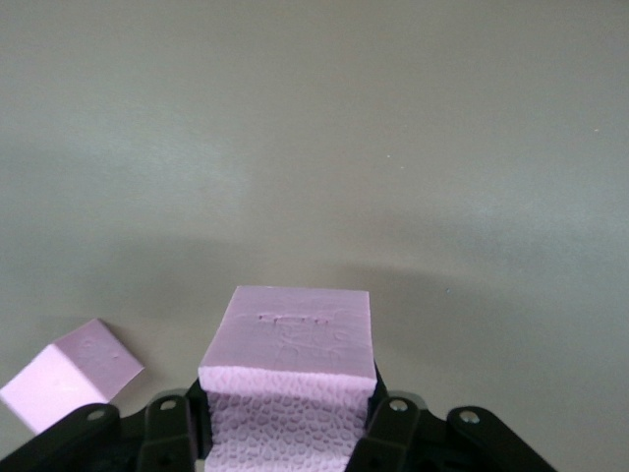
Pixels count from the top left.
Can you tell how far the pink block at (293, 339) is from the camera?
around 12.9 centimeters
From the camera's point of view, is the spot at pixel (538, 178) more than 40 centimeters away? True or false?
false
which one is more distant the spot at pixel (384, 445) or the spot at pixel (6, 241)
the spot at pixel (6, 241)
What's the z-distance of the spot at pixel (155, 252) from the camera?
around 33.3 centimeters
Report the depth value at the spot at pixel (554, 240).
around 32.6 centimeters
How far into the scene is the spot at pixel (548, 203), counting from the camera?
around 32.3 centimeters
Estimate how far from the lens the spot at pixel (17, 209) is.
around 33.2 centimeters
